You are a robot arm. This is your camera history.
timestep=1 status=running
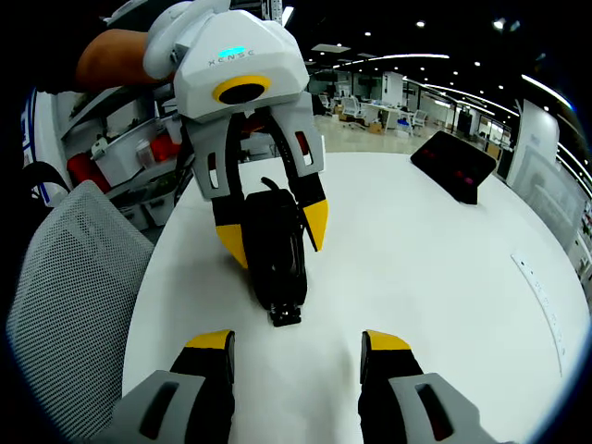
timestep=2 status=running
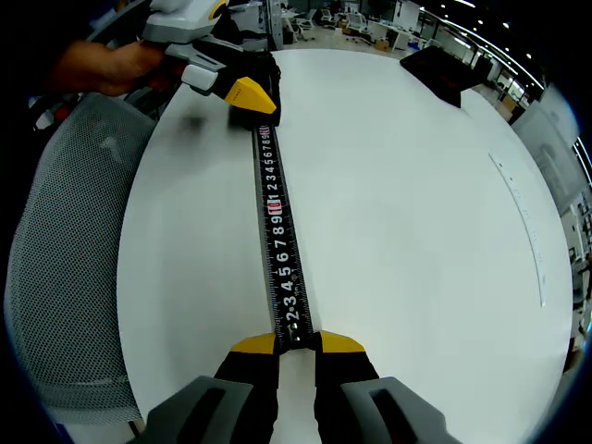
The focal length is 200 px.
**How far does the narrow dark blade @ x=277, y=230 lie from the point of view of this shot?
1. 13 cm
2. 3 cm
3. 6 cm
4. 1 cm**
1

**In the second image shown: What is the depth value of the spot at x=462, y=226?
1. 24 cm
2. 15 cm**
2

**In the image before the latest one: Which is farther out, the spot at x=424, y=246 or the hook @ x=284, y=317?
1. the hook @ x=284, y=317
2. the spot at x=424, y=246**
2

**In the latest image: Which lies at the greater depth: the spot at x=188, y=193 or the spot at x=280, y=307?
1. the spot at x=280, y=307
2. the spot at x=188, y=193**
2

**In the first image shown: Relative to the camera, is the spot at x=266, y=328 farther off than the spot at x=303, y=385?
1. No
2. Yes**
2

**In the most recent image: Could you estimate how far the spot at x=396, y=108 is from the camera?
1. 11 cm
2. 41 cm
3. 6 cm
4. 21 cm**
4

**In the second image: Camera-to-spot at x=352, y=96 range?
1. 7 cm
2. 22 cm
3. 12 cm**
2

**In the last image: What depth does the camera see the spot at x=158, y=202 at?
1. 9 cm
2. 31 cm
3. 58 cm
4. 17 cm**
4

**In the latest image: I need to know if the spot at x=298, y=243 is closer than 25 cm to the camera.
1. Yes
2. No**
1

